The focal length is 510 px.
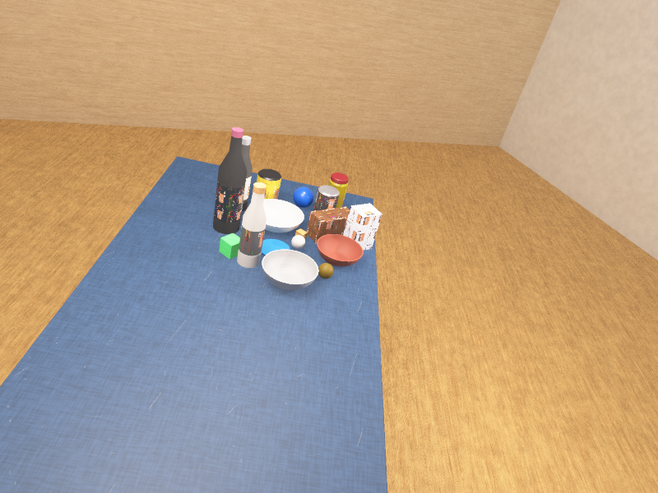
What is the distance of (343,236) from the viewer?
1.480m

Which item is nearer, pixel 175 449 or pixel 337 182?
pixel 175 449

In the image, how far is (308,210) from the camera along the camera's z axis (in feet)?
5.409

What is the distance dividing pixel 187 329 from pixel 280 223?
526 mm

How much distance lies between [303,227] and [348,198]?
28.7 centimetres

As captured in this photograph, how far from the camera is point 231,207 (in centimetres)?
139.2

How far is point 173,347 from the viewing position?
1.056 metres

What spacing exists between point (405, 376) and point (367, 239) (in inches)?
44.75

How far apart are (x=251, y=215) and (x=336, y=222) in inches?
12.58

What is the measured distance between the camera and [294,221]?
1547 mm

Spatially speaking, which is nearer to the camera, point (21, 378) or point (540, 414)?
point (21, 378)

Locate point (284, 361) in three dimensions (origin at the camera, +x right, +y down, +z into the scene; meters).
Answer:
(-0.096, 0.247, 1.089)

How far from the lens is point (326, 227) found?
4.849 ft

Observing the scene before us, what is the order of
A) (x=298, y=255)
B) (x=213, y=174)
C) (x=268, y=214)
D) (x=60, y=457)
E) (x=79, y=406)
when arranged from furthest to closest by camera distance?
(x=213, y=174) > (x=268, y=214) > (x=298, y=255) > (x=79, y=406) > (x=60, y=457)

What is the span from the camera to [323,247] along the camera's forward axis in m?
1.457

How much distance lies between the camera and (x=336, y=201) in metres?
1.537

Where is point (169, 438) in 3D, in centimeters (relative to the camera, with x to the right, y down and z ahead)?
(-27.9, 33.6, 88.5)
